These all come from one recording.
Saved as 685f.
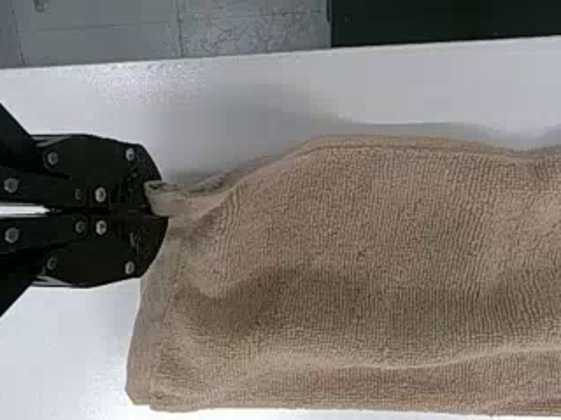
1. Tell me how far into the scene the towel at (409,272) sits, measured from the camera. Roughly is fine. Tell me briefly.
Approximately 21 cm.
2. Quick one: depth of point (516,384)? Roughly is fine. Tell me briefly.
Around 21 cm.
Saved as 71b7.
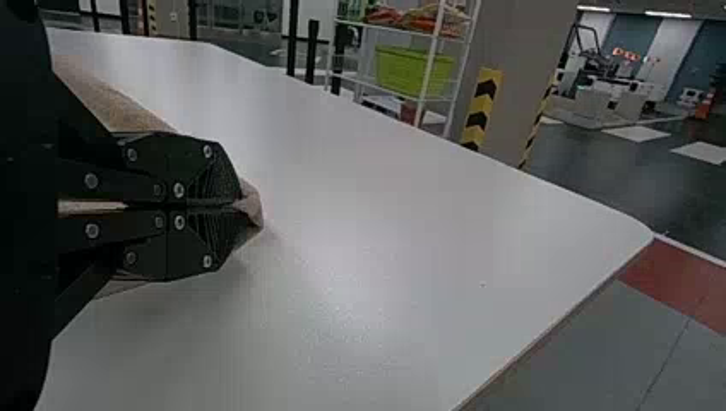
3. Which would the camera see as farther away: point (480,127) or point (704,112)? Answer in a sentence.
Point (704,112) is further.
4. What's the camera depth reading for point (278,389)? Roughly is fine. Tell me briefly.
Maybe 14 cm.
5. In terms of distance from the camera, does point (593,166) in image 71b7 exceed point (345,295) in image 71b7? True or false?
true
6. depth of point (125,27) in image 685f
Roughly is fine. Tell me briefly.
About 93 cm from the camera.
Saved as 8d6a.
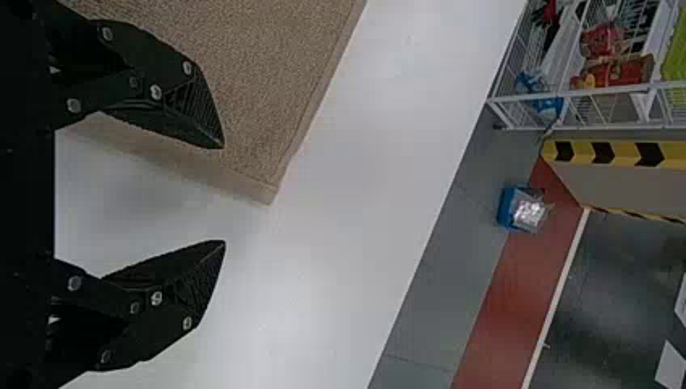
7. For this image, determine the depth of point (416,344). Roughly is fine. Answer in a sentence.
Point (416,344) sits about 161 cm away.
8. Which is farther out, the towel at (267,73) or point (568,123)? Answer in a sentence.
The more distant is point (568,123).
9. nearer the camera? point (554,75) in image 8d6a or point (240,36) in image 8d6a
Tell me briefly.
point (240,36) in image 8d6a
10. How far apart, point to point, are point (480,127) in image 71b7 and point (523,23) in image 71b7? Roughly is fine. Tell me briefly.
Looks like 64 cm.
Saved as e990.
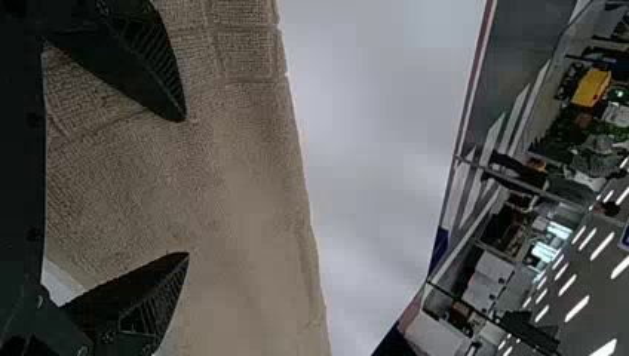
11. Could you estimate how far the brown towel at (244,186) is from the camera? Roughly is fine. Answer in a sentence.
Its depth is about 24 cm.
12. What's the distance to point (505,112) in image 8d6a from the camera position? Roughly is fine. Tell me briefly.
164 cm, roughly.
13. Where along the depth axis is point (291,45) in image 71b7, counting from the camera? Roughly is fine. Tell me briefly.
233 cm or so.
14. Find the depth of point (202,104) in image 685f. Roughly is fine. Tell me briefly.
About 20 cm from the camera.
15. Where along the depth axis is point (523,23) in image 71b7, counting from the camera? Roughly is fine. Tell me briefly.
Maybe 215 cm.
